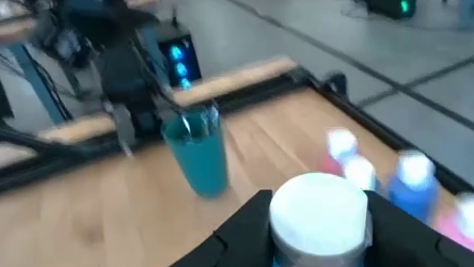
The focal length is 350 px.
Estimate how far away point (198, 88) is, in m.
0.847
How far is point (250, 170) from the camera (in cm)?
60.1
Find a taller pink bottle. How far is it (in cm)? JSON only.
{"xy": [342, 140], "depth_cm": 36.8}
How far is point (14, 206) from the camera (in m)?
0.588
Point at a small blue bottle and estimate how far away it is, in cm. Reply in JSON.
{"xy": [412, 185], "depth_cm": 33.0}
